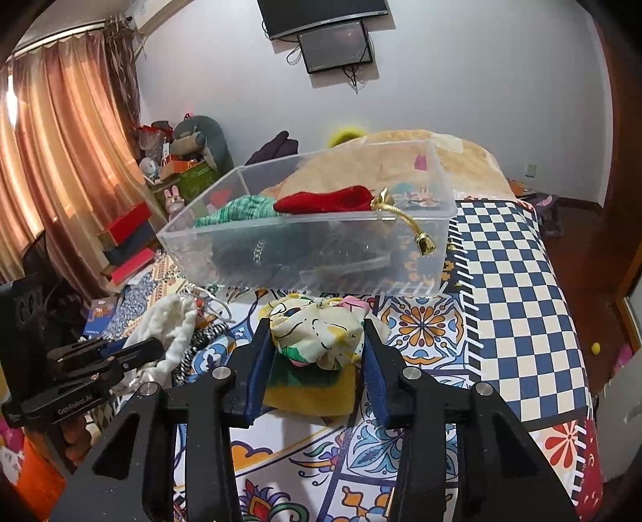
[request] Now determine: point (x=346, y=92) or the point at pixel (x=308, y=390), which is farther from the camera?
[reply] Point (x=346, y=92)
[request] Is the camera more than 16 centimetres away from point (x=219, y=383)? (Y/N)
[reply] N
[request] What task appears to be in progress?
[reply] The gripper appears to be moving fabric items into or out of a clear plastic container.
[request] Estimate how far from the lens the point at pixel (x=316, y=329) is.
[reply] 11 centimetres
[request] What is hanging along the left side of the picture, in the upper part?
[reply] Orange and brown curtains.
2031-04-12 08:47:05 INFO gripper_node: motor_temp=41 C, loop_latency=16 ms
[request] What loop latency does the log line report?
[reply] 16 ms
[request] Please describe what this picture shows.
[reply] A black two-fingered gripper holds a bundle of colourful fabric above a bed with a patterned cover, with a transparent plastic container of cloth items behind it and curtains to the left.
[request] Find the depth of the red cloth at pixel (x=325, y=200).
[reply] 16 centimetres
